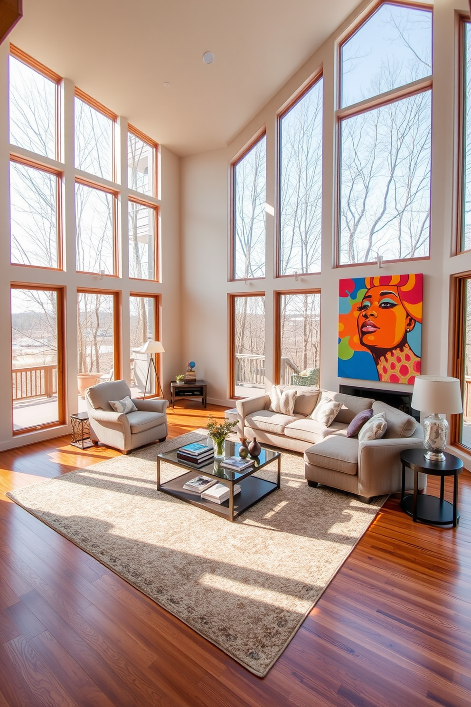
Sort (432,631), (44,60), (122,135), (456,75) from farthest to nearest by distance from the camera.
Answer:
(122,135), (44,60), (456,75), (432,631)

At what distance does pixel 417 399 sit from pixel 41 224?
5.68 m

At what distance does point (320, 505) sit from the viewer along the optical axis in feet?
12.6

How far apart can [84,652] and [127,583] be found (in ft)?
1.91

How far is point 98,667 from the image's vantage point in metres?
2.06

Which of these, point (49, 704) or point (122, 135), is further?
point (122, 135)

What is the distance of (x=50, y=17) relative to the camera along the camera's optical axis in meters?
4.85

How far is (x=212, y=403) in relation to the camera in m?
8.11

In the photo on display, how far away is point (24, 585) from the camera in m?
2.69

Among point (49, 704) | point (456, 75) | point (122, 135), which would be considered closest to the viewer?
point (49, 704)

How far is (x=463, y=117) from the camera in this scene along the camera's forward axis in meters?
4.69

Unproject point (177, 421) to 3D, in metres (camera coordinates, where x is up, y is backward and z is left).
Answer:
(-1.21, -6.88, 1.03)

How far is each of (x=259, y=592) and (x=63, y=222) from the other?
5.80 meters

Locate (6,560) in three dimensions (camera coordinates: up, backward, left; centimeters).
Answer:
(-157, -296, 174)

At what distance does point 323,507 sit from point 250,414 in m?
2.13

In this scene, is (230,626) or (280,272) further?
(280,272)

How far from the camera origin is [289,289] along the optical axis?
6629 mm

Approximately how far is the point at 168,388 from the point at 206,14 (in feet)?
20.1

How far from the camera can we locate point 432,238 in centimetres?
510

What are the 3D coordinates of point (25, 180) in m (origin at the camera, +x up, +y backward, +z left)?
(2.51, -5.65, 3.05)

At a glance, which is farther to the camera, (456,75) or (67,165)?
(67,165)

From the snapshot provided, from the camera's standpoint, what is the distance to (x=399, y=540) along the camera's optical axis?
3234 millimetres

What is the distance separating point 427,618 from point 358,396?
3.61 metres
